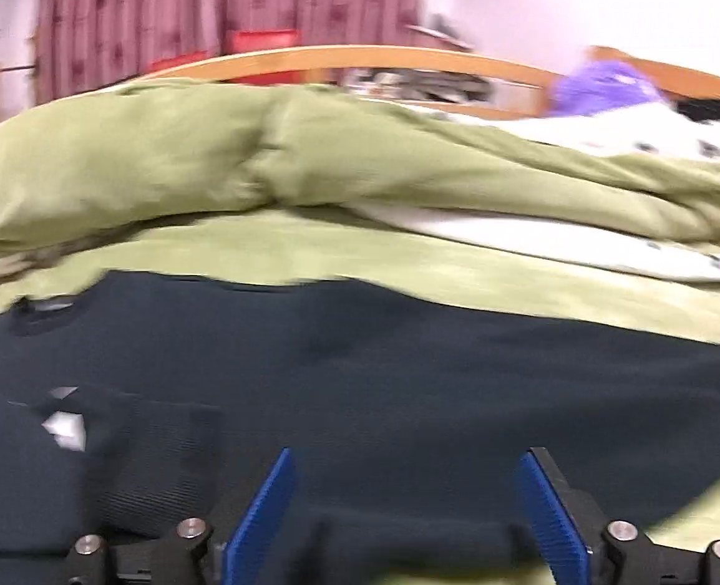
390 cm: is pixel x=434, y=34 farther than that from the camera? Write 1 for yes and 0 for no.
0
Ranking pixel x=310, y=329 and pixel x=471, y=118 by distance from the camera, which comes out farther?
Pixel x=471, y=118
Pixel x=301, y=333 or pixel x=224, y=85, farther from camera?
Pixel x=224, y=85
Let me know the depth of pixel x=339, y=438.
19.0 cm
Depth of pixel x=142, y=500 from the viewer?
14.9 cm
